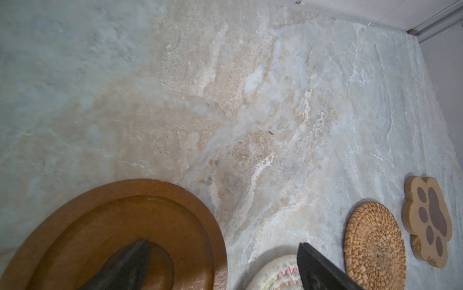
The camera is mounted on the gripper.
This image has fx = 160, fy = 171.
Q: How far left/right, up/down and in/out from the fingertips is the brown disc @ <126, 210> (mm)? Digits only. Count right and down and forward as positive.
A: (-57, -17, +11)
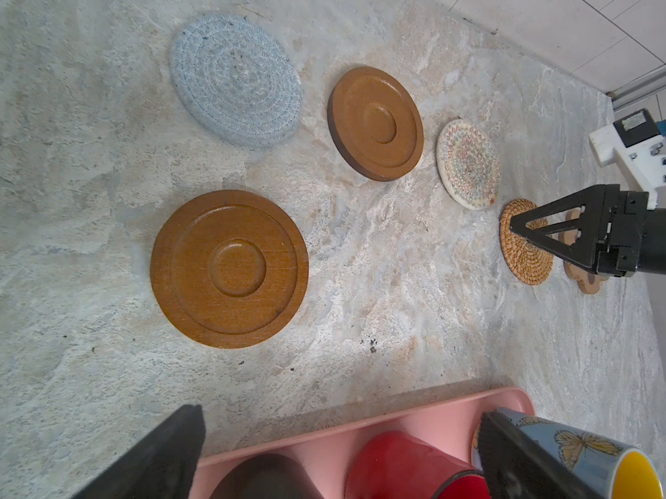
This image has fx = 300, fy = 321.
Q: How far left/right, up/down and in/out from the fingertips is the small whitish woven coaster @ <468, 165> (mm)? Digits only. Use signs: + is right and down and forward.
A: (+156, -8, +301)
